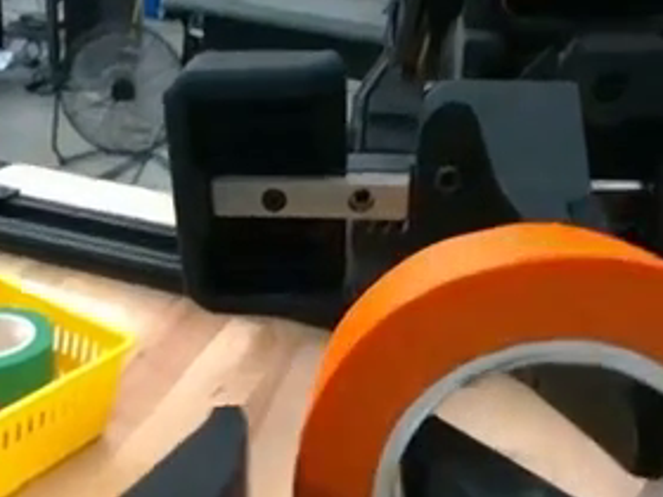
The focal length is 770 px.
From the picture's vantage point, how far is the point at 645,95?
16.1 centimetres

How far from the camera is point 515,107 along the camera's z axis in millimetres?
146

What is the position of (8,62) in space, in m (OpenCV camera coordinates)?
(-1.730, -0.992, 4.021)

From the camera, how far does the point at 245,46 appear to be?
3.014 ft

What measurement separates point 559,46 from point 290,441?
0.929 ft

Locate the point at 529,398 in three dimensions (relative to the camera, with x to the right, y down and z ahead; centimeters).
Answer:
(11.9, 9.2, 47.5)

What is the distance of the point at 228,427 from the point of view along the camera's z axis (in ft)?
0.320

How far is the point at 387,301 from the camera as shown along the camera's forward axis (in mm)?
93

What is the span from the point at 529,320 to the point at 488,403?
39.4 cm

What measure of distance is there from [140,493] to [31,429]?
11.36 inches

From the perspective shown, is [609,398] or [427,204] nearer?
[609,398]

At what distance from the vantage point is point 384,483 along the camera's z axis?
0.296 ft

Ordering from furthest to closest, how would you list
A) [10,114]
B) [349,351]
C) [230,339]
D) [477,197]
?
[10,114]
[230,339]
[477,197]
[349,351]

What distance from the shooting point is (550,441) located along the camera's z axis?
44.0 cm

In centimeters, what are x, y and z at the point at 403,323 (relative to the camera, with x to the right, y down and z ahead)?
(0.8, 0.9, 8.7)

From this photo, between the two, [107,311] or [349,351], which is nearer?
[349,351]

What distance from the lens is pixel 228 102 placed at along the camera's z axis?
0.566 ft

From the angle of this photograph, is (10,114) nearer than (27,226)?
No

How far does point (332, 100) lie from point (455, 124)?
0.035 m

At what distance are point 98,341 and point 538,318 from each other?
0.335 metres

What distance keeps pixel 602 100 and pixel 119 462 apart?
0.298m

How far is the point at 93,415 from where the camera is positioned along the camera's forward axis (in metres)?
0.373

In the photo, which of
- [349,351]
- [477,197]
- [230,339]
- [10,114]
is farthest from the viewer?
[10,114]
